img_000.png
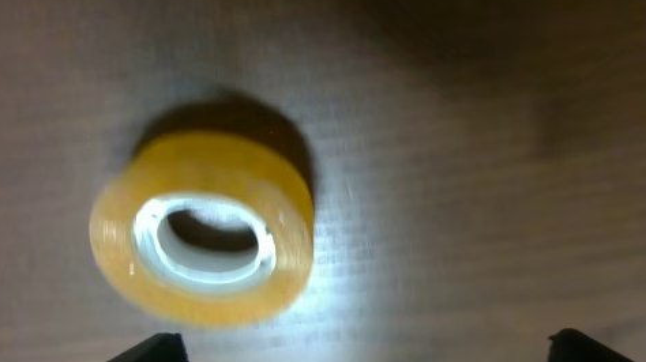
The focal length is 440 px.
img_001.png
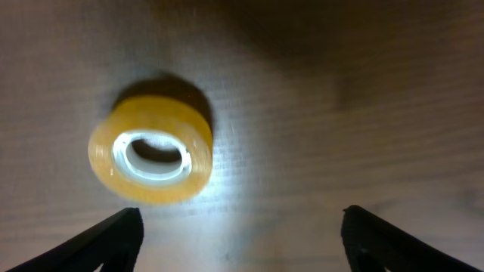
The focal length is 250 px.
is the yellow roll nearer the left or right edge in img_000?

Left

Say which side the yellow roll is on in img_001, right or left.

Left

